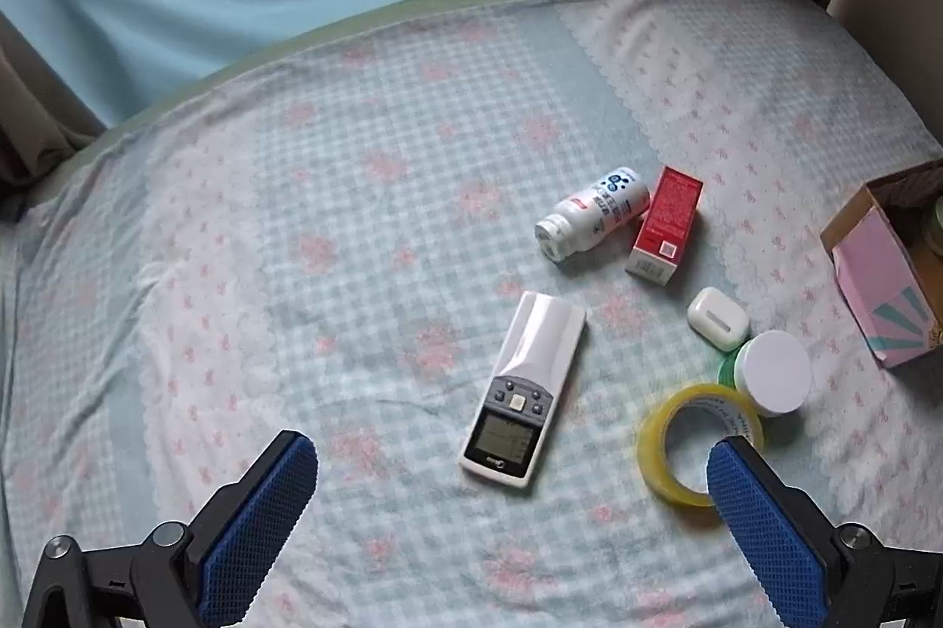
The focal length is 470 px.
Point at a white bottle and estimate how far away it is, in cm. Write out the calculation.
Pixel: (582, 219)
Edges: (579, 191), (604, 236)
Apparent size = √((604 − 579)² + (236 − 191)²) = 51 px
Actual size ≈ 4.5 cm
Depth = focal length × actual size ÷ apparent size = 470 × 4.5 ÷ 51 = 41.5 cm
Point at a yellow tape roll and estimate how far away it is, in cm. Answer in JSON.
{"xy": [730, 407], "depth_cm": 33.8}
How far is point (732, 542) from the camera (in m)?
0.316
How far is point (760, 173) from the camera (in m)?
0.465
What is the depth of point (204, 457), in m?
0.340
